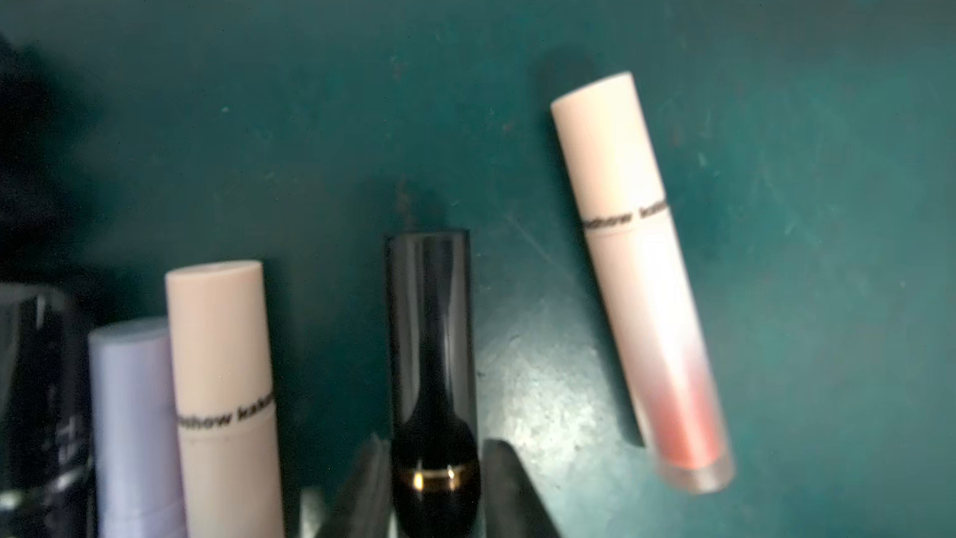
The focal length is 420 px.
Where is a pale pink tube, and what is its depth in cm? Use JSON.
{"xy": [597, 114], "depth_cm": 9.5}
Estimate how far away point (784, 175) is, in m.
0.114
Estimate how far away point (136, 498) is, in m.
0.087
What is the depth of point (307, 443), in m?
0.104
